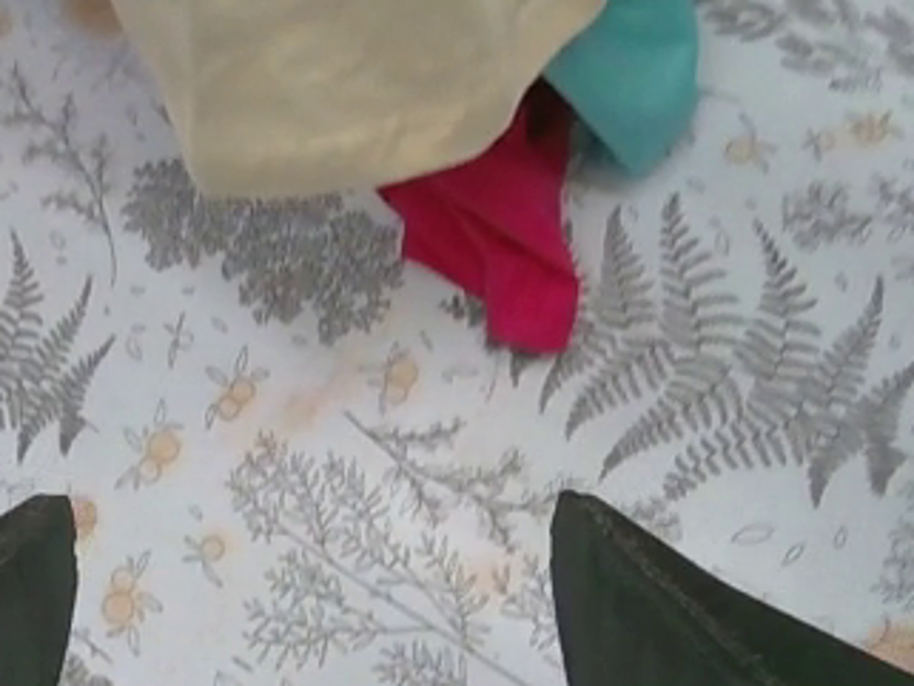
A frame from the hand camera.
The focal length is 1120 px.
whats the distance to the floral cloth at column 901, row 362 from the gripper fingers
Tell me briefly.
Measured from the fingertips, the floral cloth at column 901, row 362 is 282 mm away.
